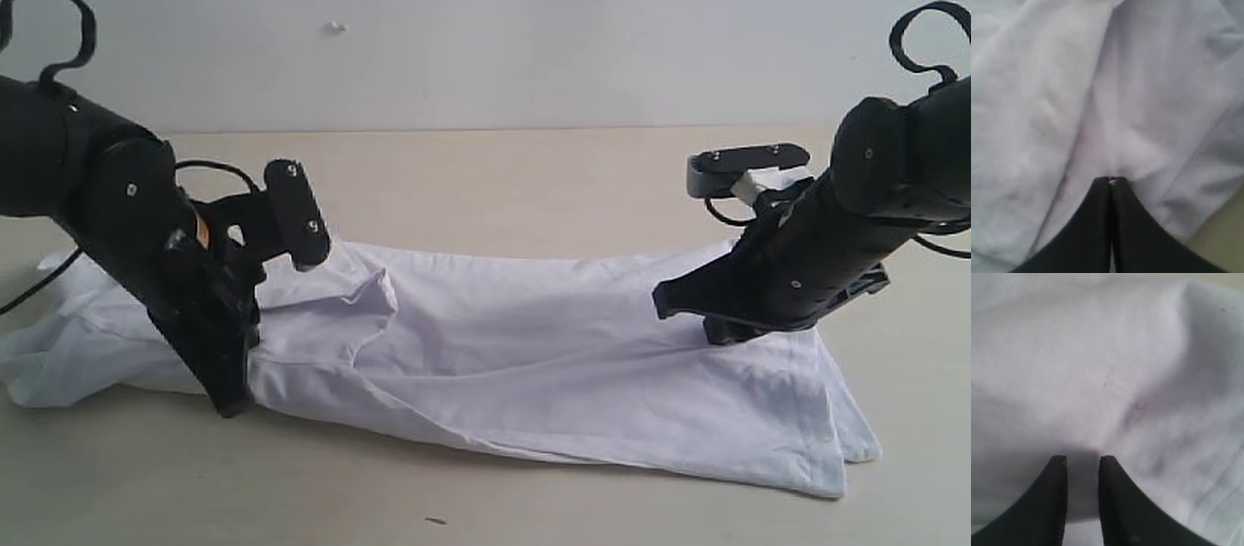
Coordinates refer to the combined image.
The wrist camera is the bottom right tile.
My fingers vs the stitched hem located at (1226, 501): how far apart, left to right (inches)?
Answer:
right: 2.6 in
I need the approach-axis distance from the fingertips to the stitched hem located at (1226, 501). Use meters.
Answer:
approximately 0.006 m
